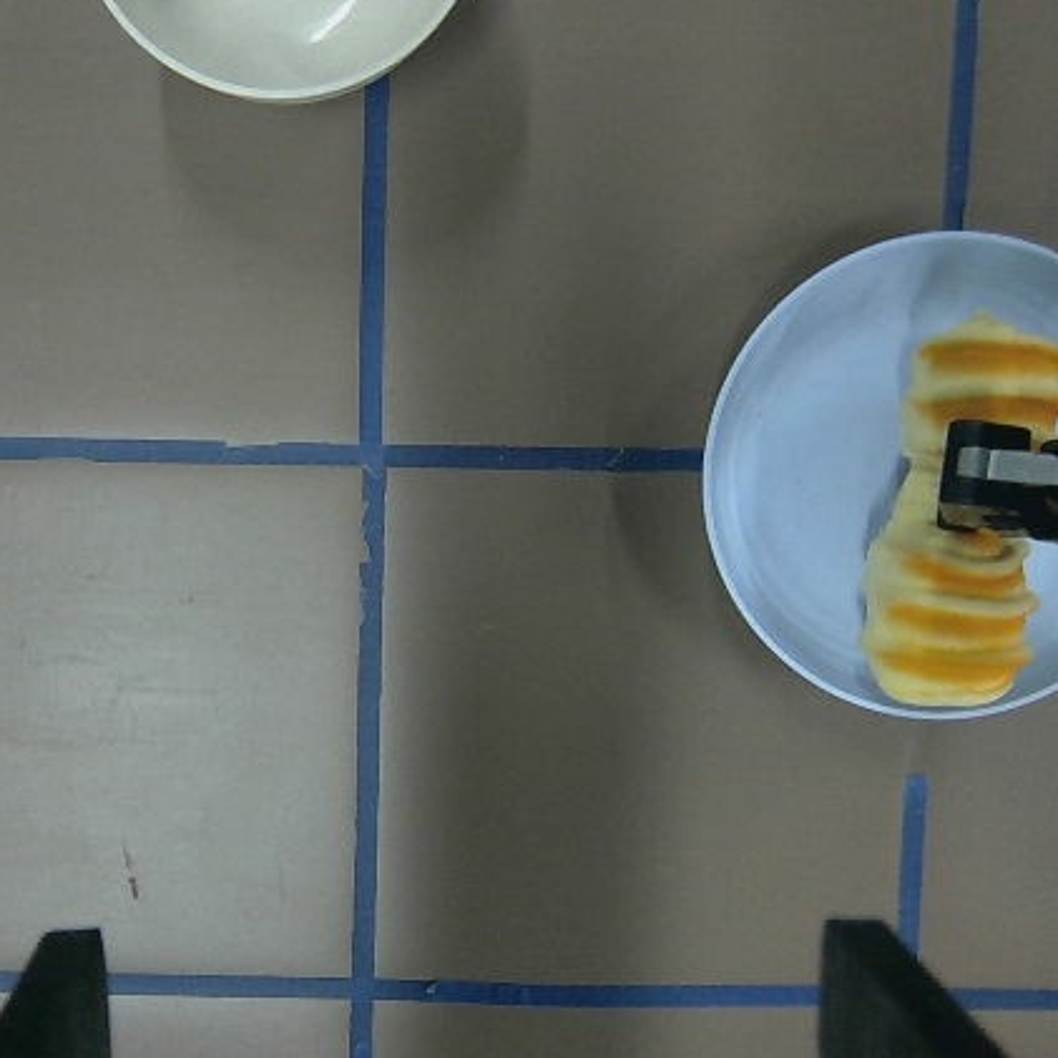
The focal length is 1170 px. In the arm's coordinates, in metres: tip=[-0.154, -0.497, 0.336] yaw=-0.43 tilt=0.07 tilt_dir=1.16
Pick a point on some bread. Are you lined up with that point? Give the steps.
Bread: pixel (963, 629)
Spot straight below the gripper: (402, 626)
Gap right in the picture ~ 0.223 m
Gap up in the picture ~ 0.001 m
Picture right, in the arm's axes = (cos(yaw), sin(yaw)) = (cos(-0.43), sin(-0.43)) = (0.909, -0.417)
Picture up, in the arm's axes = (-sin(yaw), cos(yaw)) = (0.417, 0.909)
Move = gap right * picture right + gap up * picture up = 0.223 * (0.909, -0.417) + 0.001 * (0.417, 0.909) = (0.203, -0.092) m
New position = tip + move = (-0.154, -0.497) + (0.203, -0.092) = (0.049, -0.589) m
Distance to move = sqrt(0.203**2 + (-0.092)**2) = 0.223 m
Lined up (within 0.02 m)? 0.223 >= 0.02, so no
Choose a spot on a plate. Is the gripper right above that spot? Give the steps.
Plate: pixel (802, 529)
Spot straight below the gripper: (402, 626)
Gap right in the picture ~ 0.173 m
Gap up in the picture ~ 0.041 m
Picture right, in the arm's axes = (cos(yaw), sin(yaw)) = (cos(-0.43), sin(-0.43)) = (0.909, -0.417)
Picture up, in the arm's axes = (-sin(yaw), cos(yaw)) = (0.417, 0.909)
Move = gap right * picture right + gap up * picture up = 0.173 * (0.909, -0.417) + 0.041 * (0.417, 0.909) = (0.174, -0.035) m
New position = tip + move = (-0.154, -0.497) + (0.174, -0.035) = (0.020, -0.532) m
Distance to move = sqrt(0.174**2 + (-0.035)**2) = 0.177 m
Lined up (within 0.02 m)? 0.177 >= 0.02, so no
